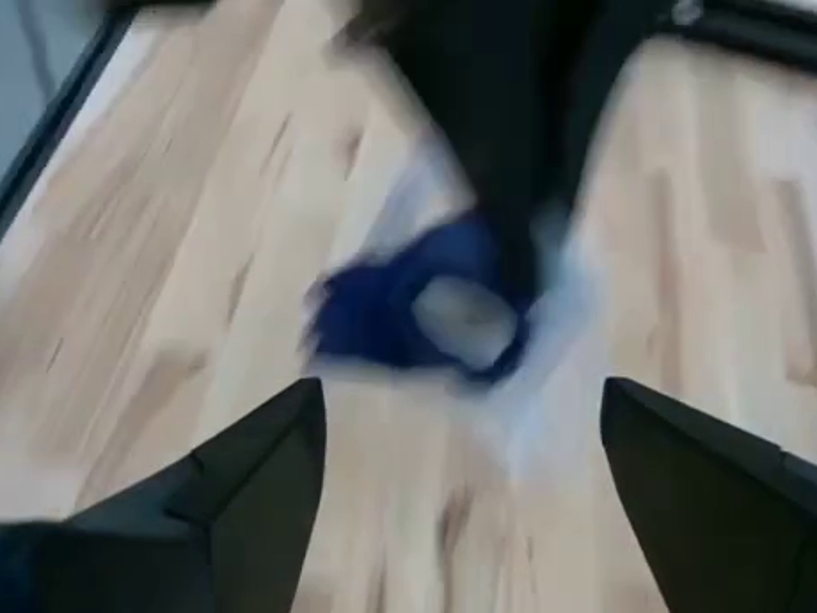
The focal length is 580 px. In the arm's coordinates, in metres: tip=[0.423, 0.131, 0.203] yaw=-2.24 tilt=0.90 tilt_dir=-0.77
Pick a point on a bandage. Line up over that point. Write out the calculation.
Bandage: pixel (420, 317)
Where the gripper would land: (384, 560)
Gap right in the picture ≈ -0.006 m, ignoring height (the point only appears right of the landing spot because of the viewpoint)
Gap up in the picture ≈ 0.038 m
Picture right, in the arm's axes = (cos(yaw), sin(yaw)) = (cos(-2.24), sin(-2.24)) = (-0.620, -0.784)
Picture up, in the arm's axes = (-sin(yaw), cos(yaw)) = (0.784, -0.620)
Move = gap right · picture right + gap up · picture up = -0.006 · (-0.620, -0.784) + 0.038 · (0.784, -0.620) = (0.034, -0.019) m
Target = tip + move = (0.423, 0.131) + (0.034, -0.019) = (0.457, 0.112) m
Distance to move = √(0.034² + (-0.019)²) = 0.039 m
Lined up to begin with (within 0.02 m)? 0.039 ≥ 0.02, so no
